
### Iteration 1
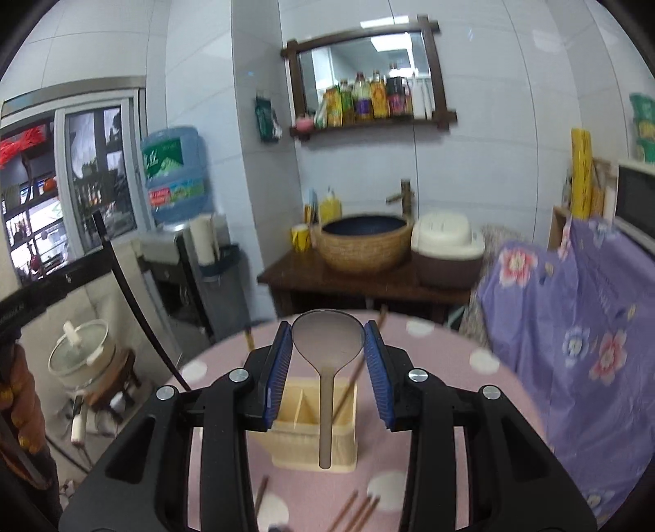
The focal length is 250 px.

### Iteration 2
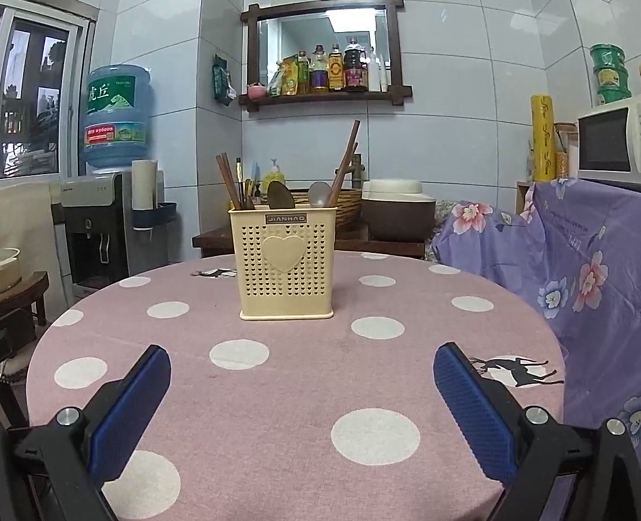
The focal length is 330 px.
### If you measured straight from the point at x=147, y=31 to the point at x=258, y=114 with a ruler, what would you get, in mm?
672 millimeters

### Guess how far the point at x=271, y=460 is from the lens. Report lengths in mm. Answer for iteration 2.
208 millimeters

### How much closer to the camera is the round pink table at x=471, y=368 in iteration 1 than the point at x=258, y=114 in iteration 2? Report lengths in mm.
996 millimeters

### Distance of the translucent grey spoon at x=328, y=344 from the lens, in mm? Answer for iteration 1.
121 millimeters

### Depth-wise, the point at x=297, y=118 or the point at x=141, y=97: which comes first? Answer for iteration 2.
The point at x=141, y=97

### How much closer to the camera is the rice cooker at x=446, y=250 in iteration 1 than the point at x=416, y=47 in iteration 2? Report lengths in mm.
573 millimeters

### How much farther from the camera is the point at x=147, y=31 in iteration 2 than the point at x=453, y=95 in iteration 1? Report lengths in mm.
204 millimeters

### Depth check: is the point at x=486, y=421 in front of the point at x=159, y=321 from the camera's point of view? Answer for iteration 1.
Yes

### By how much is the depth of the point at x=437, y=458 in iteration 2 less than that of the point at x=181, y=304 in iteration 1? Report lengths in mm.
797 millimeters

